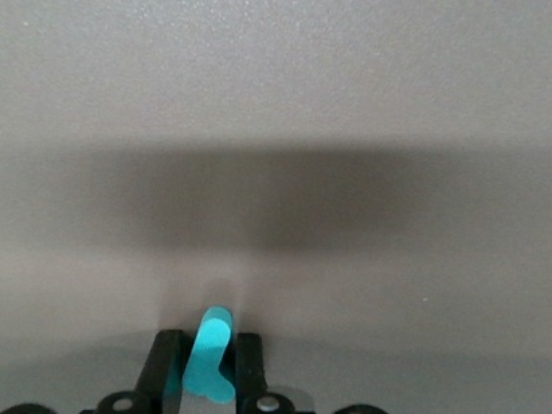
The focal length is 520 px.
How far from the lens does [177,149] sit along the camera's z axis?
0.472 ft

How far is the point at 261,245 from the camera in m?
0.152

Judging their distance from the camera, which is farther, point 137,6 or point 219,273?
point 219,273

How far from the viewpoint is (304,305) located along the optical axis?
15.8cm

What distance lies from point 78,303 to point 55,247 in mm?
18

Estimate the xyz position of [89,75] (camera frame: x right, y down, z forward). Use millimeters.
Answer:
(-51, -36, 137)

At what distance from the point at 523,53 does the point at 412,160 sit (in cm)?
4.0

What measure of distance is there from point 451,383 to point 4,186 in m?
0.146

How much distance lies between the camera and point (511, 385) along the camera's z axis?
0.167 meters

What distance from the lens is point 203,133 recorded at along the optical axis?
143 millimetres

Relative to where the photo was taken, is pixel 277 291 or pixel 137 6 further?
pixel 277 291

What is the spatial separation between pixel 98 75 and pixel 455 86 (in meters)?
0.097

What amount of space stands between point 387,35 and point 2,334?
14.3 centimetres

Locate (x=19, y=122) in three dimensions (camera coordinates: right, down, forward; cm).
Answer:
(-7.2, -2.4, 14.0)

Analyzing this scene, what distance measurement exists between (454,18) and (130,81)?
0.290 feet

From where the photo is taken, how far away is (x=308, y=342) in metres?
0.161

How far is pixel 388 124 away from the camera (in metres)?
0.144

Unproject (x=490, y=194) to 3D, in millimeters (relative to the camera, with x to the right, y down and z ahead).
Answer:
(60, -4, 151)

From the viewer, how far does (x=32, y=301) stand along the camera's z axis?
154mm

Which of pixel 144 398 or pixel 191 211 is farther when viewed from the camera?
pixel 191 211

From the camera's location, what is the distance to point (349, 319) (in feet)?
0.522
